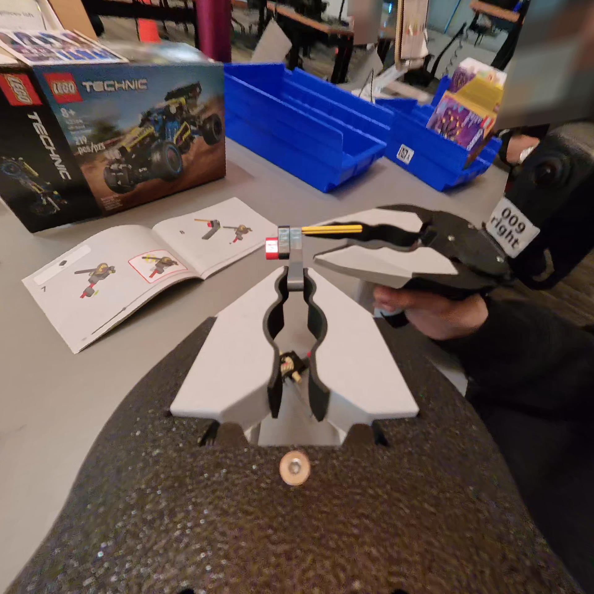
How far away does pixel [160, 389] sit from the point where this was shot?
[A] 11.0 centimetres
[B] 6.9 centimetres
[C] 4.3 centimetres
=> B
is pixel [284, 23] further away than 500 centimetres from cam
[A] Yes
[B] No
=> B
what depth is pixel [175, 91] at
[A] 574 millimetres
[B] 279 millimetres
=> B
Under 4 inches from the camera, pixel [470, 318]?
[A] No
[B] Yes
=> A
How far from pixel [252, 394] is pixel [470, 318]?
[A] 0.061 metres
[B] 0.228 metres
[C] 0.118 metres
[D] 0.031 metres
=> B
